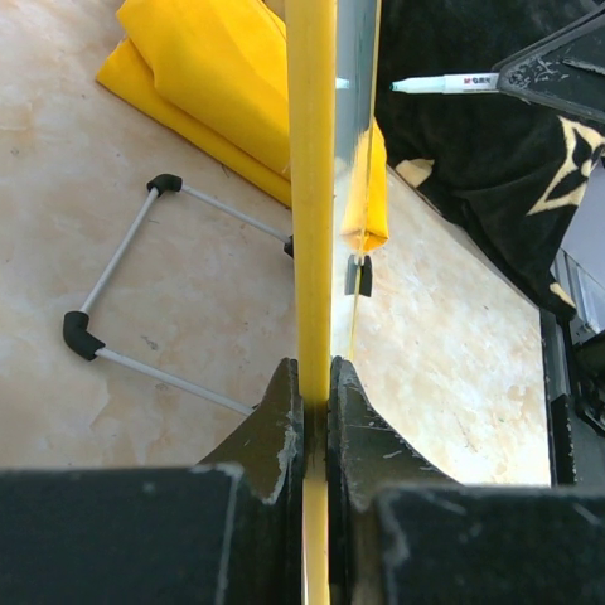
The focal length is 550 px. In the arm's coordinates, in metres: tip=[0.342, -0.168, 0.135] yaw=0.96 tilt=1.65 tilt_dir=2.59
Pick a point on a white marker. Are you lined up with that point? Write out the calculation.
White marker: pixel (477, 85)
Where the gripper would land if lowered straight down: (155, 536)
Error right in the image ≈ 0.075 m
Error up in the image ≈ 0.204 m
Image right, in the arm's axes = (cos(yaw), sin(yaw)) = (cos(0.96), sin(0.96)) = (0.574, 0.819)
Image up, in the arm's axes = (-sin(yaw), cos(yaw)) = (-0.819, 0.574)
Move = error right × image right + error up × image up = 0.075 × (0.574, 0.819) + 0.204 × (-0.819, 0.574) = (-0.124, 0.179) m
New position = tip + move = (0.342, -0.168) + (-0.124, 0.179) = (0.218, 0.011) m
Length of the move = √((-0.124)² + 0.179²) = 0.218 m
Lined up (within 0.02 m)? 0.218 ≥ 0.02, so no
